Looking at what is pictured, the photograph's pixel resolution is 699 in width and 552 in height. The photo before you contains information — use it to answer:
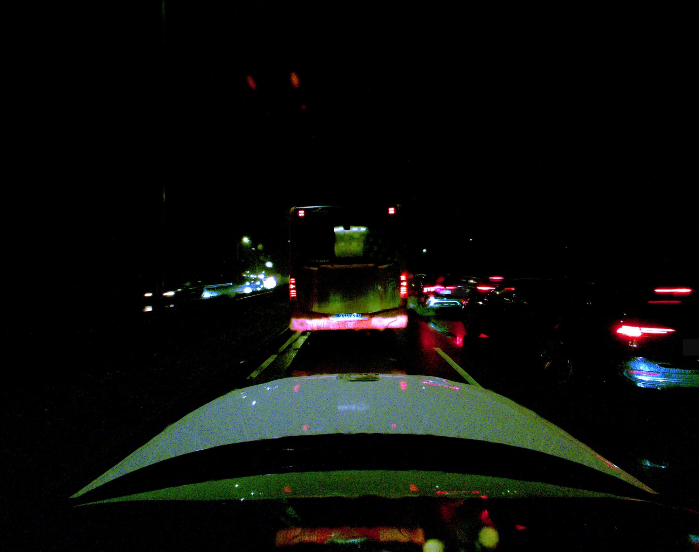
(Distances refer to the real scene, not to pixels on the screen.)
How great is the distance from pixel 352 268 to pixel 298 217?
62.2 inches

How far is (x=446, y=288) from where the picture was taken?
10048mm

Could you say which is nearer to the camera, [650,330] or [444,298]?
[650,330]

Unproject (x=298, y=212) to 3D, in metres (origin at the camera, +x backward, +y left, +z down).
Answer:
(-5.51, 1.18, -1.29)

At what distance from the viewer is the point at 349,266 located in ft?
18.0

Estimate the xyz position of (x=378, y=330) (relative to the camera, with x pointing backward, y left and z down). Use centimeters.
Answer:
(-542, -50, 113)

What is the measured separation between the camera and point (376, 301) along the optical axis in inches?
216

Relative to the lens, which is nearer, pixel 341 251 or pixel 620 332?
pixel 620 332

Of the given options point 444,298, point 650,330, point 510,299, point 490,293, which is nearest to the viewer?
point 650,330

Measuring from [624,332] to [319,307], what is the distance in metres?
4.53

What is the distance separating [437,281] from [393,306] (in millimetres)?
5178

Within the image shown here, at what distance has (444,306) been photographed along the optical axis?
32.8 ft

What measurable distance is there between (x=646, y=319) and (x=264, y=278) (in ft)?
180

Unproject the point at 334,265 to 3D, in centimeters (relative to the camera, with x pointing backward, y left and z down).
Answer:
(-549, 42, -18)

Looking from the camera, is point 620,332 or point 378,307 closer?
point 620,332

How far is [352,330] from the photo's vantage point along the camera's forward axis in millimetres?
5427

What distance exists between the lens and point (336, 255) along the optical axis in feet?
18.1

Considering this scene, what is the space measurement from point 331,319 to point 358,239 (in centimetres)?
176

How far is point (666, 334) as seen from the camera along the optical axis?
2818mm

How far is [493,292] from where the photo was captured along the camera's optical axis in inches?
230

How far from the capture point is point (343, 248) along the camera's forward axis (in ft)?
18.0

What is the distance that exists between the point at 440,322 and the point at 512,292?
3.54 m

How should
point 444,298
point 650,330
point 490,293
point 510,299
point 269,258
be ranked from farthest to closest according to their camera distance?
point 269,258, point 444,298, point 490,293, point 510,299, point 650,330
